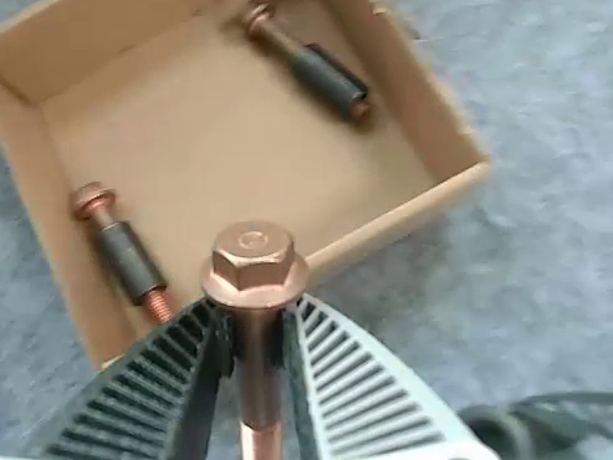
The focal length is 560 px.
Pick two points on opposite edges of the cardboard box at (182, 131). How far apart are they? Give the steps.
Real size ≈ 15.9 cm
Edges: (24, 204), (401, 32)
Size in pixels = sqrt((401 - 24)^2 + (204 - 32)^2) = 414 px
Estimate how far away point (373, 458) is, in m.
0.073
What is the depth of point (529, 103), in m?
0.253
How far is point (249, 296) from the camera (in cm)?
11.0
